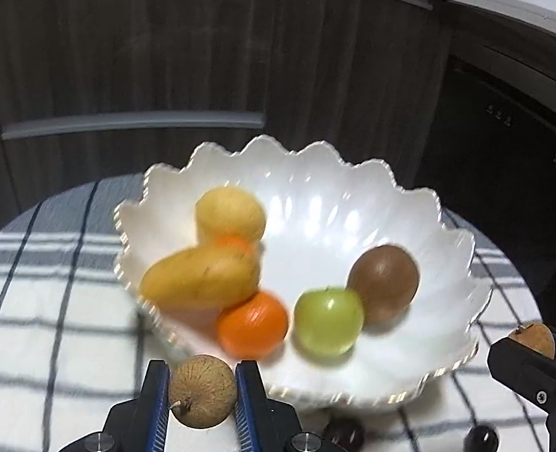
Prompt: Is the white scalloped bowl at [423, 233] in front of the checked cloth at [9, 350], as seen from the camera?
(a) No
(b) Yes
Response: a

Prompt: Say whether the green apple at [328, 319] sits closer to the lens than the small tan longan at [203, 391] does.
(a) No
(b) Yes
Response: a

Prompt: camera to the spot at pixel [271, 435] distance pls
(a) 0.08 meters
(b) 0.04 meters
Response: a

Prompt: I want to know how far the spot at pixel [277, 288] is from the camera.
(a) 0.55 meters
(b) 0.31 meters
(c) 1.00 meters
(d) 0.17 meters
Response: b

